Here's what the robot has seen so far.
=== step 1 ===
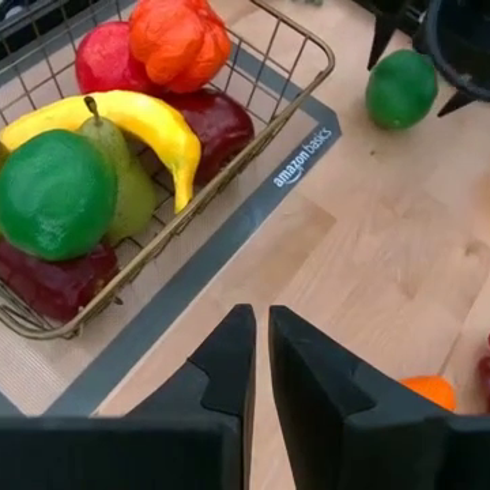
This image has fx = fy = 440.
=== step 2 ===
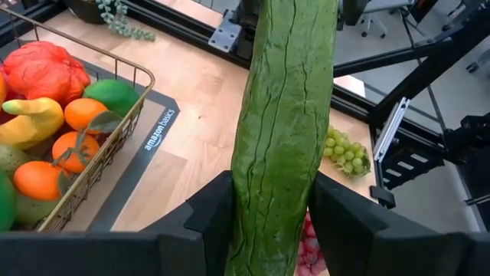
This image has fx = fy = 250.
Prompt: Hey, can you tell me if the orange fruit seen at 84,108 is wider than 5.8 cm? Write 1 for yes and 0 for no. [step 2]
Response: 0

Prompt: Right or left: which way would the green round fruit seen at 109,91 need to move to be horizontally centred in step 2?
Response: right

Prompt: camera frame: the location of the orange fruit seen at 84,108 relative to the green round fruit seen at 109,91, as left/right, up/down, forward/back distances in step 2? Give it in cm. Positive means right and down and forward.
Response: (-1.1, +2.3, -2.8)

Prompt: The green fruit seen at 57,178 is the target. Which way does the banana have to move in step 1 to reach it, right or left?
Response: left

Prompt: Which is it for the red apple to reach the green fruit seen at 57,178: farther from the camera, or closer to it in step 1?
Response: closer

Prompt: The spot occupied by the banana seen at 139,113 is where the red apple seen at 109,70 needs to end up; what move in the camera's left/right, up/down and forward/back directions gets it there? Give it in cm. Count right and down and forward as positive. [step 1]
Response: (+3.1, +4.7, -4.0)

